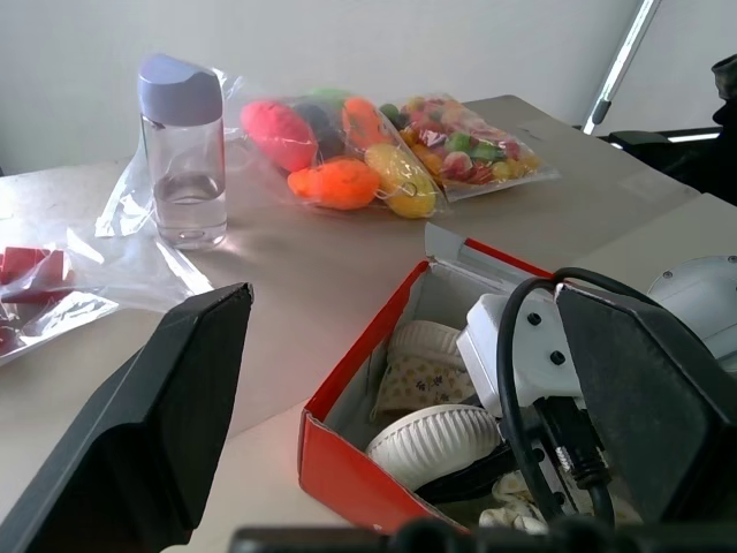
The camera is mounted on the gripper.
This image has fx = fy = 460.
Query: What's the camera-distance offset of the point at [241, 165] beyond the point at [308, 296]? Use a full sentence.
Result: From the camera, the point at [241, 165] is more distant than the point at [308, 296] by 6.1cm.
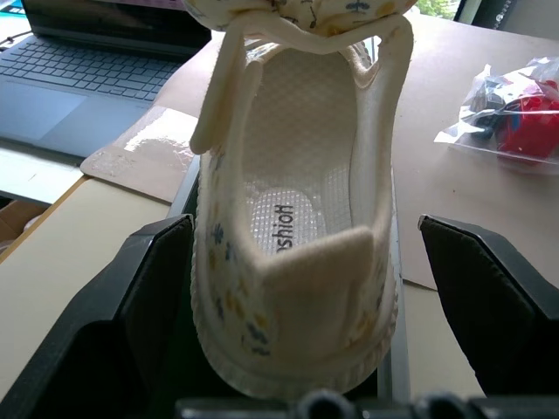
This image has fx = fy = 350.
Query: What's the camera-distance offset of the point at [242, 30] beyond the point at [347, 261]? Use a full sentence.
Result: From the camera, the point at [242, 30] is more distant than the point at [347, 261] by 2.5cm.
